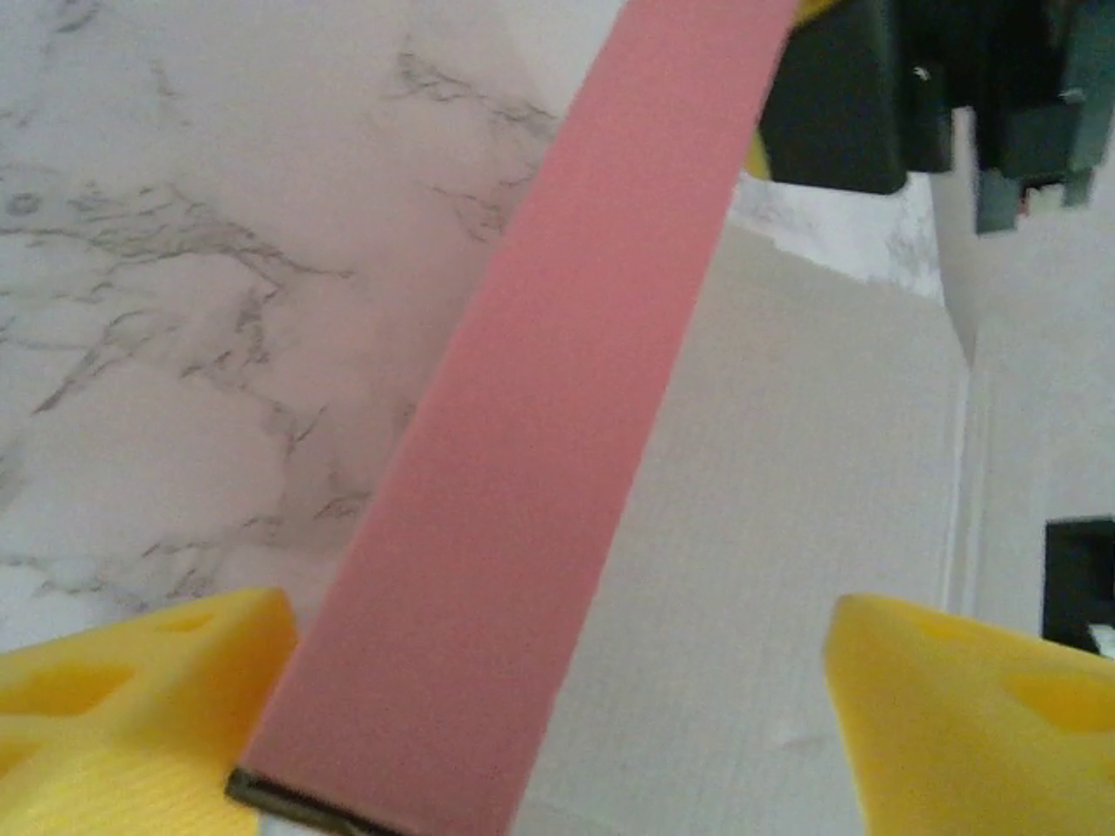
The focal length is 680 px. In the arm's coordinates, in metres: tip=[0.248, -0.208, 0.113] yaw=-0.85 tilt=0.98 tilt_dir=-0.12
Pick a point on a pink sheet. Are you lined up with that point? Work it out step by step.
Pink sheet: pixel (408, 713)
Where the gripper would land if lowered vertically: (248, 553)
Offset right in the picture ≈ -0.032 m (measured in the arm's xy plane; from this camera angle, the point appears right of the landing spot)
Offset up in the picture ≈ -0.001 m
Picture right, in the arm's axes = (cos(yaw), sin(yaw)) = (cos(-0.85), sin(-0.85)) = (0.660, -0.751)
Picture up, in the arm's axes = (-sin(yaw), cos(yaw)) = (0.751, 0.660)
Move = offset right × picture right + offset up × picture up = -0.032 × (0.660, -0.751) + (-0.001) × (0.751, 0.660) = (-0.022, 0.023) m
Goal = tip + move = (0.248, -0.208) + (-0.022, 0.023) = (0.226, -0.185) m
Length of the move = √((-0.022)² + 0.023²) = 0.032 m
Lined up (within 0.02 m)? 0.032 ≥ 0.02, so no
